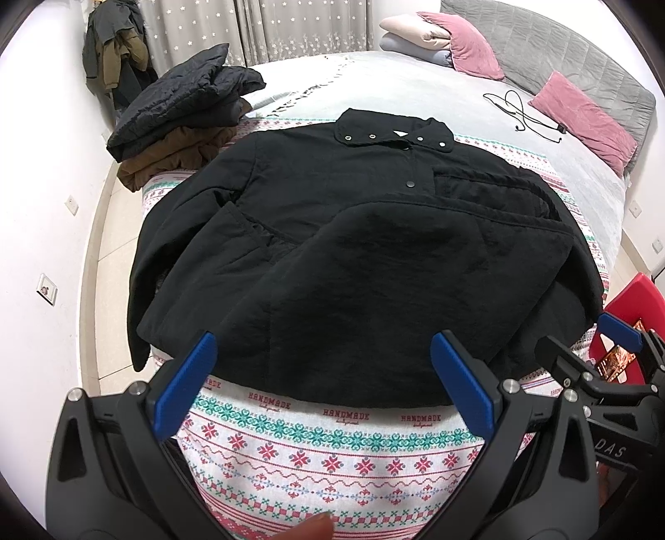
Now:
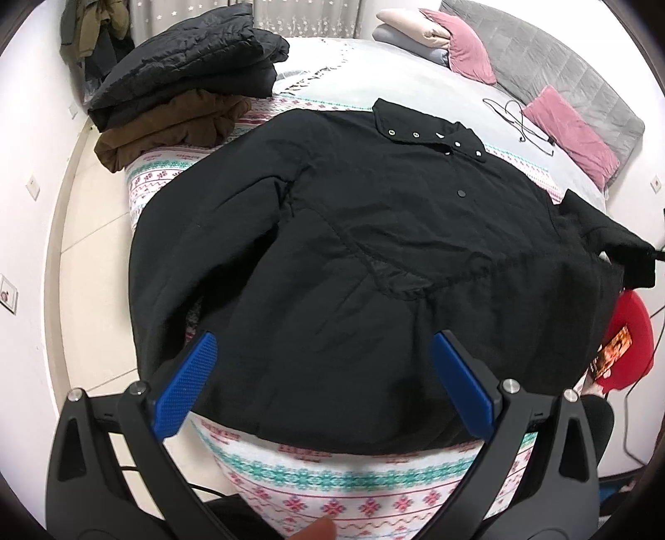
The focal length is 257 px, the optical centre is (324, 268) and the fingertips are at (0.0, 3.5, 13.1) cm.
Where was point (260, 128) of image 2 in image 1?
[225, 151]
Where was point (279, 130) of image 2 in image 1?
[234, 151]
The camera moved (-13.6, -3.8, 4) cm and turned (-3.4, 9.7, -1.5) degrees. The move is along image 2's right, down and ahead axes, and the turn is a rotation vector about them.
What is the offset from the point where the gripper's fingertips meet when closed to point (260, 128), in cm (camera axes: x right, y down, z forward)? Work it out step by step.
Match in image 1: (225, 151)
Lens distortion: too large to triangulate
Estimated depth ≈ 27.7 cm
Right of the camera ≈ -7.9 cm
Down from the camera ≈ -17.2 cm
Offset = (right, down, depth) - fingertips = (-7.9, -17.2, 27.7) - (0.0, 3.5, 13.1) = (-7.9, -20.7, 14.6) cm
Between the fingers? no
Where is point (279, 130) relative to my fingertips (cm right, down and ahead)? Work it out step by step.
Match in image 1: (234, 151)
Lens distortion: too large to triangulate
Estimated depth ≈ 28.0 cm
Right of the camera ≈ -5.5 cm
Down from the camera ≈ -16.9 cm
Offset = (right, down, depth) - fingertips = (-5.5, -16.9, 28.0) - (0.0, 3.5, 13.1) = (-5.5, -20.4, 14.9) cm
Between the fingers? no
